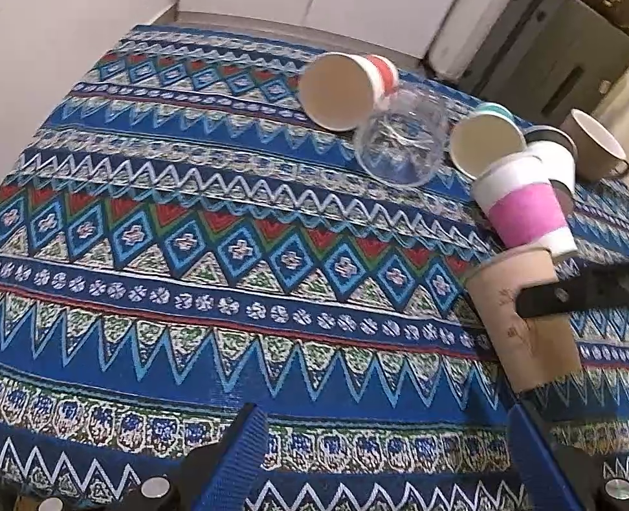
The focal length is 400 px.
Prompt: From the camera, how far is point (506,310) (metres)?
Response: The camera is 0.231 m from point (506,310).

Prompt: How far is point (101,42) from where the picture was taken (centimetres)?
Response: Estimated at 86.8 cm.

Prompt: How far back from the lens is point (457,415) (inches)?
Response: 8.8 in from the camera.

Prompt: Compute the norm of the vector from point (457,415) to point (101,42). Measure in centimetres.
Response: I get 117.1 cm.

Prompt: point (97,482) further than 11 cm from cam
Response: yes

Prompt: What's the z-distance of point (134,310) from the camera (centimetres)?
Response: Close to 21.8 cm.

